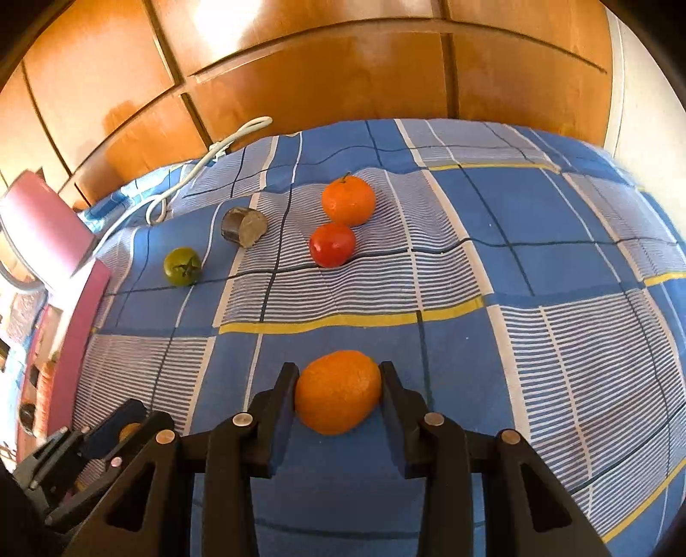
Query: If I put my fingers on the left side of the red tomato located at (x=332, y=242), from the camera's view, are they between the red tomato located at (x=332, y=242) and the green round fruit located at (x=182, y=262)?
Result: Yes
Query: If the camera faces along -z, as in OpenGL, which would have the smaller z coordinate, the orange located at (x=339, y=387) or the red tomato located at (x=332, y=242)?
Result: The red tomato
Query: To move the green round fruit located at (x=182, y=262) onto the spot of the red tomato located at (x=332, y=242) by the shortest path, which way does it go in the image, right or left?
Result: Right
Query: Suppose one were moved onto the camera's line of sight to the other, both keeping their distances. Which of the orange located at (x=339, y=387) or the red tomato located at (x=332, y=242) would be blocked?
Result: The red tomato
